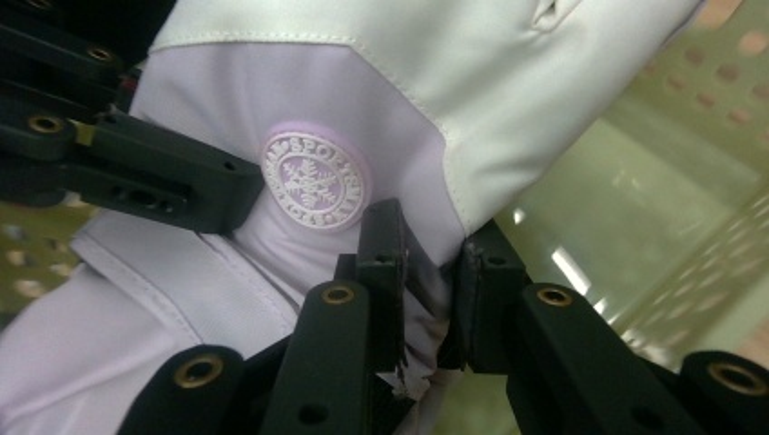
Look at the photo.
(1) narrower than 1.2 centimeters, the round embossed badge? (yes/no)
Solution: no
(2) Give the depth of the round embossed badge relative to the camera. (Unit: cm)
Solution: Depth: 8.4 centimeters.
